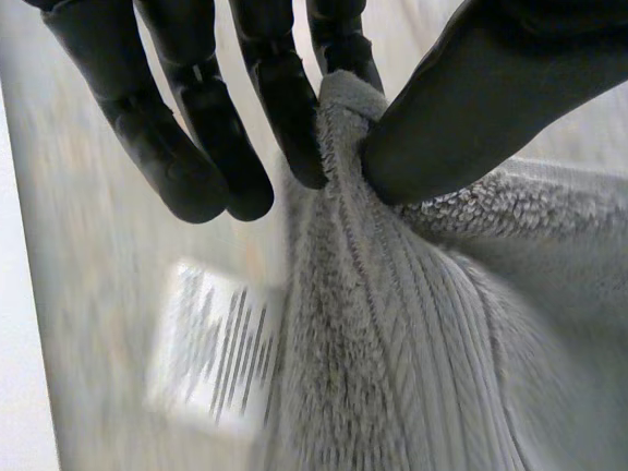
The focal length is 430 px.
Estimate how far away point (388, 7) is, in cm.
62.5
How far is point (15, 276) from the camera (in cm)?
51.7
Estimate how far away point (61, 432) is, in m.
0.492
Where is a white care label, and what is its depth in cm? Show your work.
Pixel: (213, 364)
Opposite edges: (202, 425), (234, 279)
Apparent size = √((234 - 202)² + (425 - 279)²) = 149 px
Physical size ≈ 17.3 cm
Distance from the camera = focal length · physical size / apparent size = 430 · 17.3 / 149 = 49.9 cm
